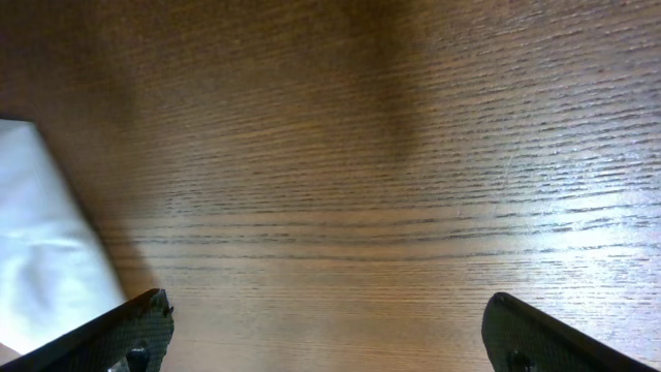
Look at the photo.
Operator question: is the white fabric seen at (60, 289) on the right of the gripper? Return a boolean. false
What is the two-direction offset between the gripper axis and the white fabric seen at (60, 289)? 0.178 m left, 0.084 m down
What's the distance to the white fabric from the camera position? about 0.220 m
